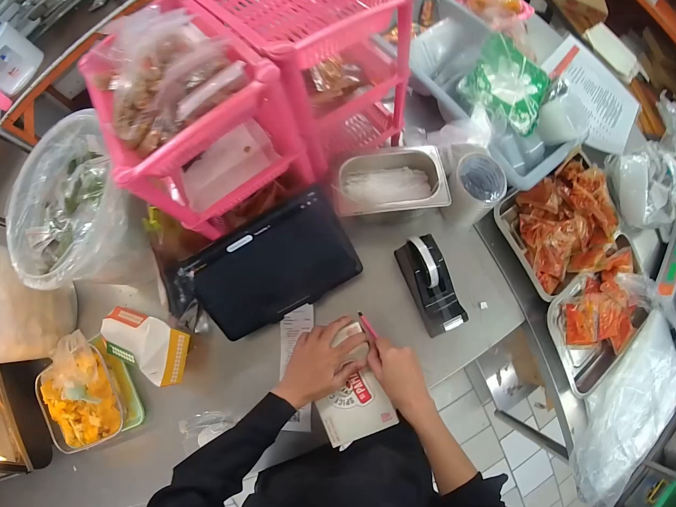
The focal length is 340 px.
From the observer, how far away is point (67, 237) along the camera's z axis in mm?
413

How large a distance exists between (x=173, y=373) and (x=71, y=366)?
23.5 centimetres

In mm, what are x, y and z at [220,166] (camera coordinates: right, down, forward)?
(-172, -132, 468)

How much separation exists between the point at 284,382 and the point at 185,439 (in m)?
0.229

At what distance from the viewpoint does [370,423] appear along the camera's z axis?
46.0cm

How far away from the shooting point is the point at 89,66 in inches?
12.39

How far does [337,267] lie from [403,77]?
30.9cm

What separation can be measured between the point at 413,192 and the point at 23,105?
1.597 metres

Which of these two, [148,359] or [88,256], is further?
[148,359]

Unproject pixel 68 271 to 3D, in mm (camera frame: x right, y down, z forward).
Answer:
(-368, 22, 351)

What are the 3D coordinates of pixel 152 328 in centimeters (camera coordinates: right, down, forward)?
(-33.6, 13.8, 53.5)

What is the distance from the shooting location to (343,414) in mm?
467

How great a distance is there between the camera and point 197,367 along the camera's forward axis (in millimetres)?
565

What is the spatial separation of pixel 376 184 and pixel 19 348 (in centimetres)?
76.0

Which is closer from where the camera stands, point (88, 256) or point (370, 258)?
point (88, 256)

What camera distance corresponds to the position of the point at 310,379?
17.79 inches

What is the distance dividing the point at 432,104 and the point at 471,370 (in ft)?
3.308

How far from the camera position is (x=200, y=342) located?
0.577 metres

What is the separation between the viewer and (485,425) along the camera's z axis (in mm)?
1185

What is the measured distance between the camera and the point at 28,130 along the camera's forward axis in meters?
0.954
